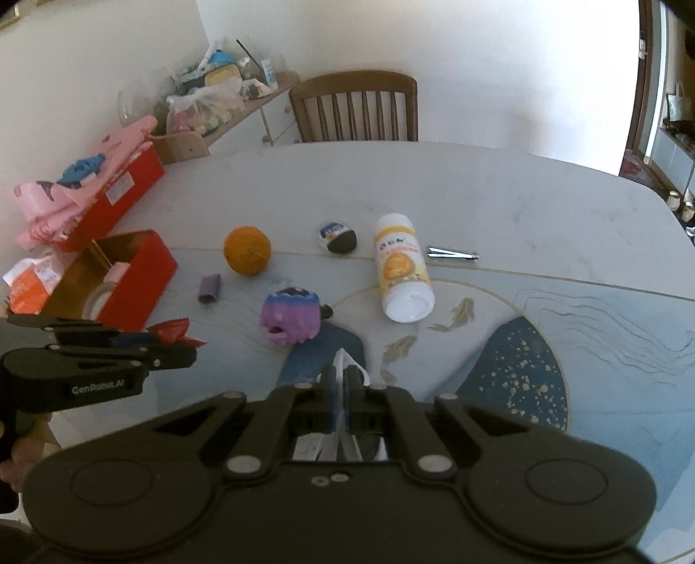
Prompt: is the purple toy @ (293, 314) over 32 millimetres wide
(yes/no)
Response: Yes

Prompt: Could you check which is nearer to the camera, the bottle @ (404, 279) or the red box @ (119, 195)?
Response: The bottle

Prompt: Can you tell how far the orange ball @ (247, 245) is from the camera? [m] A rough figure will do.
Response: 0.33 metres

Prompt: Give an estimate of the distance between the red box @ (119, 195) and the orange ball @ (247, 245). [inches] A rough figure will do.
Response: 18 inches

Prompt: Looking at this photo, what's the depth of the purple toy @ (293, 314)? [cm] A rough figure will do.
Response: 26 centimetres

